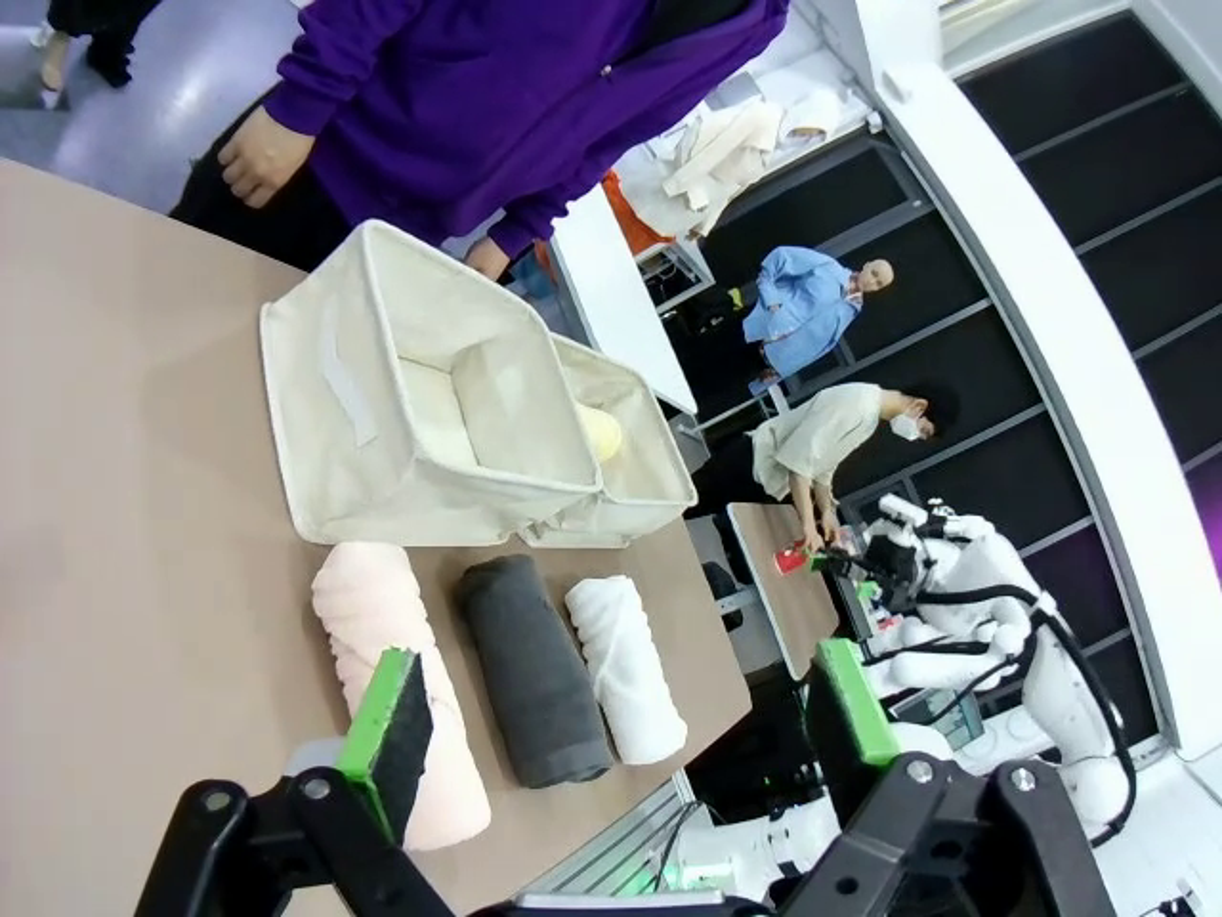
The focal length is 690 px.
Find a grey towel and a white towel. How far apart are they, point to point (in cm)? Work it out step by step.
Grey towel: pixel (533, 669), depth: about 56.5 cm
White towel: pixel (627, 661), depth: about 71.8 cm
Difference in the image plane: about 9.0 cm
Depth difference = 71.8 - 56.5 = 15.3 cm
Distance = sqrt(difference in the image plane^2 + depth difference^2) = sqrt(9.0^2 + 15.3^2) = 17.8 cm
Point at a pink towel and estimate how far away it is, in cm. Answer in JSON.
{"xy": [375, 597], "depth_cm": 44.0}
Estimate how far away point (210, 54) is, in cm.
165.0
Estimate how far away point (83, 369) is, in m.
0.355
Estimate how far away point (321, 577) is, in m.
0.443
